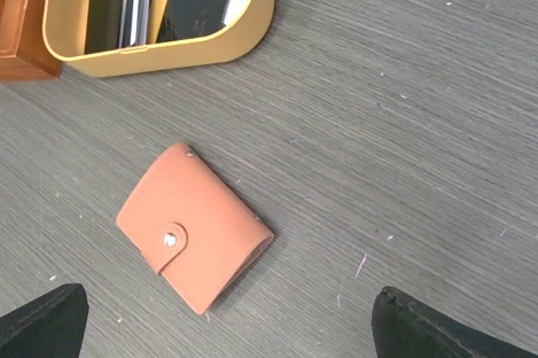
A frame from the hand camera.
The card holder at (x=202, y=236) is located 7.7 inches from the end effector's fingertips.
